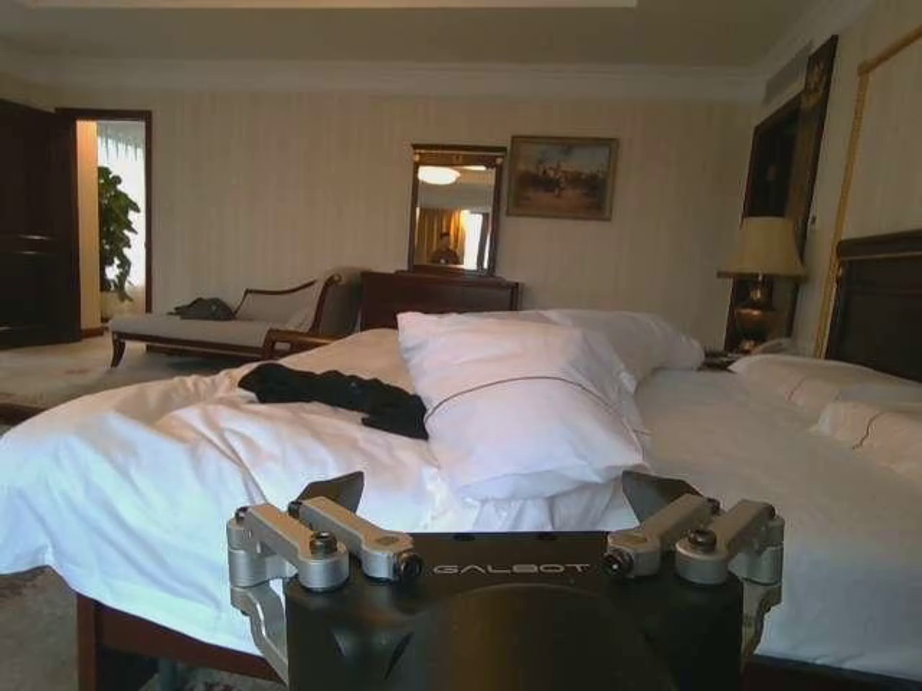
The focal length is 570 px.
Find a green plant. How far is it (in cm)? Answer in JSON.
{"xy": [117, 208], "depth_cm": 552.1}
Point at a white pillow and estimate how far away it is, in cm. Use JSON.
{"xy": [533, 418], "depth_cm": 82.0}
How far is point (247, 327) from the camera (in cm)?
411.2
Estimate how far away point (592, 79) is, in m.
4.038
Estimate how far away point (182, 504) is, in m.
0.913
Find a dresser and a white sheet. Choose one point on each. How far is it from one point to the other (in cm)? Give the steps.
Dresser: pixel (405, 291), depth ≈ 401.2 cm
White sheet: pixel (850, 612), depth ≈ 80.8 cm
Gap in the image plane ≈ 124.7 cm
Depth gap = 401.2 − 80.8 = 320.4 cm
Total distance = √(gap in the image plane² + depth gap²) = √(124.7² + 320.4²) = 343.8 cm
